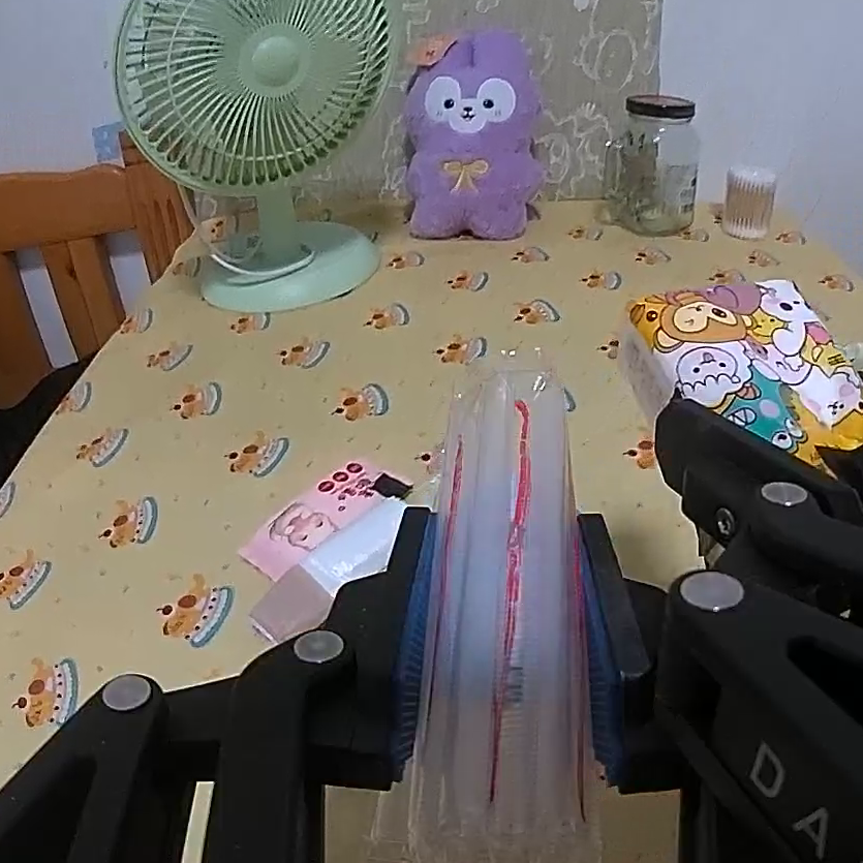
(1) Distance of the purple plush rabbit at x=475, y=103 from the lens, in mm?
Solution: The purple plush rabbit at x=475, y=103 sits 600mm from the camera.
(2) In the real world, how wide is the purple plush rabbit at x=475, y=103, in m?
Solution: The span of the purple plush rabbit at x=475, y=103 from edge to edge is 0.126m.
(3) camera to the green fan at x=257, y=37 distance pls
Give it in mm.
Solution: In camera coordinates, the green fan at x=257, y=37 has a depth of 374mm.
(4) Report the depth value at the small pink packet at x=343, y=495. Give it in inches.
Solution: In this image, the depth of the small pink packet at x=343, y=495 is roughly 12.7in.
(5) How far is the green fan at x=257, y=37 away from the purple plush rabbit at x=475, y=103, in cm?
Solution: The 3D distance between the green fan at x=257, y=37 and the purple plush rabbit at x=475, y=103 comes to 27.0cm.
